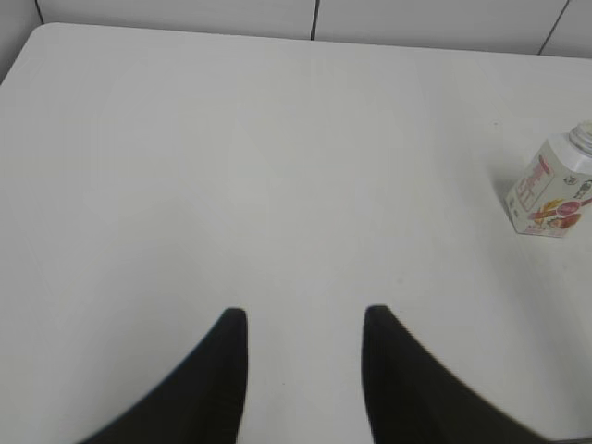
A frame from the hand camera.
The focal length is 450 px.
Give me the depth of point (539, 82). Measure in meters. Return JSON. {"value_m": 0.610}
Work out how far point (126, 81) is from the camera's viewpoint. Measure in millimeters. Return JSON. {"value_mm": 525}
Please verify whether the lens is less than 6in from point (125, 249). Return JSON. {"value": false}
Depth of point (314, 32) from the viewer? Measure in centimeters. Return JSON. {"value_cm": 64.5}
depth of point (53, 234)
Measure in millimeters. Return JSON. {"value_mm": 370}
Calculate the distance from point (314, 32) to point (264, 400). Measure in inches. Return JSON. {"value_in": 20.1}
